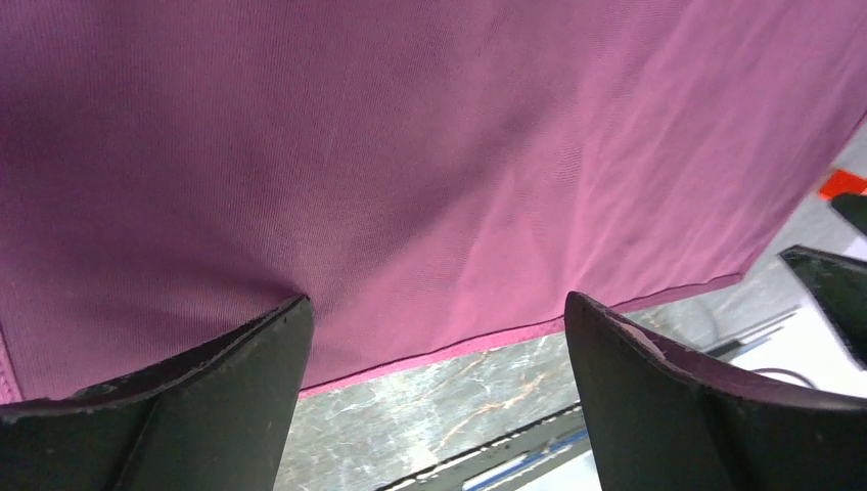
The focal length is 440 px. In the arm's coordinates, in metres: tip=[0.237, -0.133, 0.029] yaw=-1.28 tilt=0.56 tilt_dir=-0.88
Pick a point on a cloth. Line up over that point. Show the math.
Cloth: pixel (431, 163)
Spot straight below the gripper: (405, 265)
Error right in the image ≈ 0.012 m
Error up in the image ≈ 0.039 m
Image right, in the arm's axes = (cos(yaw), sin(yaw)) = (cos(-1.28), sin(-1.28)) = (0.287, -0.958)
Image up, in the arm's axes = (-sin(yaw), cos(yaw)) = (0.958, 0.287)
Move = error right × image right + error up × image up = 0.012 × (0.287, -0.958) + 0.039 × (0.958, 0.287) = (0.041, 0.000) m
Target = tip + move = (0.237, -0.133) + (0.041, 0.000) = (0.278, -0.133) m
Length of the move = √(0.041² + 0.000²) = 0.041 m
Lined up before the move (within 0.02 m)? 0.041 ≥ 0.02, so no
